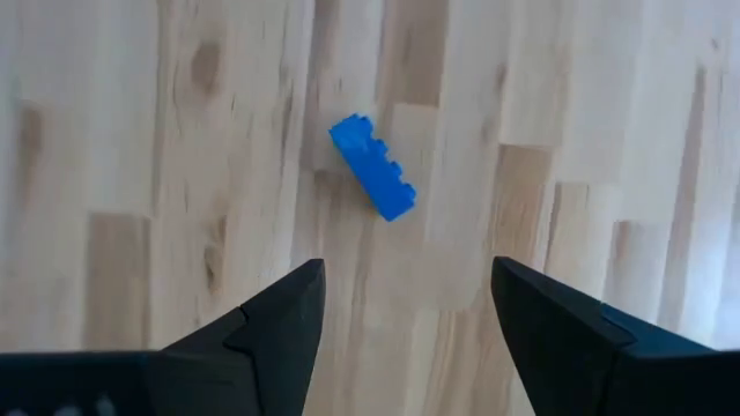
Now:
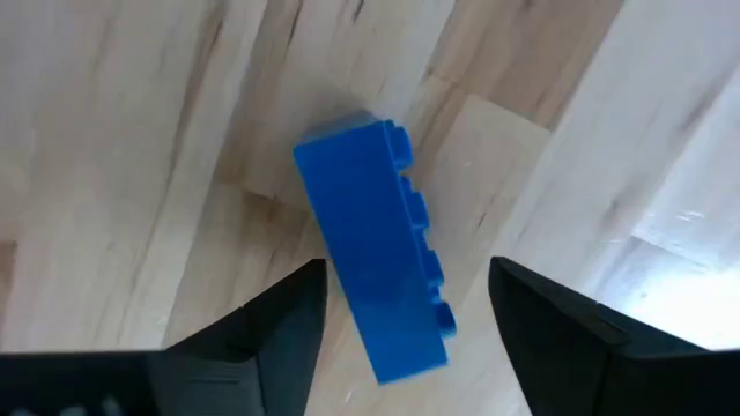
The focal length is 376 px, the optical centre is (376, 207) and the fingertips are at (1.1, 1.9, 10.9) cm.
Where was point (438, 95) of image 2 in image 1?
[382, 108]
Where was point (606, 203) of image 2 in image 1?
[479, 131]
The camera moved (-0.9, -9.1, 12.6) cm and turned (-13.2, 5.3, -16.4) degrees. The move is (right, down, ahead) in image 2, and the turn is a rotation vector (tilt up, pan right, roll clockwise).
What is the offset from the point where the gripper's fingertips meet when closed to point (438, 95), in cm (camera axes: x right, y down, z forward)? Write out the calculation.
Same point in image 1: (382, 108)
Lens distortion: small
Corrected for the turn = (382, 108) rotated by (13.2, -5.3, 16.4) degrees = (390, 10)
Shift in y = 10 - 95 = -85 px
Pixels from centre = 10 - 207 = -197 px
Depth = (focal length * move down - pixels from centre * move ahead) / shift = (376 * (-9.1) - (-197) * 12.6) / (-85) = (-3421.6 - (-2482.2)) / (-85) = -939.4 / (-85) = 11.1 cm
Right of the camera = (x - centre x) * depth / focal length = (438 - 376) * 11.1 / 376 = 1.8 cm
Down from the camera = (y - centre y) * depth / focal length = (95 - 207) * 11.1 / 376 = -3.3 cm
From the fingertips = (right, down, depth) - fingertips = (1.8, -3.3, 11.1) - (1.1, 1.9, 10.9) = (0.7, -5.2, 0.2) cm
Is that point where the fingertips would close? no
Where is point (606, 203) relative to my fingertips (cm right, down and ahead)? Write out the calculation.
Same point in image 1: (479, 131)
Lens distortion: small
Corrected for the turn = (479, 131) rotated by (13.2, -5.3, 16.4) degrees = (479, 69)
Shift in y = 69 - 203 = -134 px
Pixels from centre = 69 - 207 = -138 px
Depth = (focal length * move down - pixels from centre * move ahead) / shift = (376 * (-9.1) - (-138) * 12.6) / (-134) = (-3421.6 - (-1738.8)) / (-134) = -1682.8 / (-134) = 12.6 cm
Right of the camera = (x - centre x) * depth / focal length = (606 - 376) * 12.6 / 376 = 7.7 cm
Down from the camera = (y - centre y) * depth / focal length = (203 - 207) * 12.6 / 376 = -0.1 cm
From the fingertips = (right, down, depth) - fingertips = (7.7, -0.1, 12.6) - (1.1, 1.9, 10.9) = (6.6, -2.0, 1.7) cm
Is that point where the fingertips would close? no
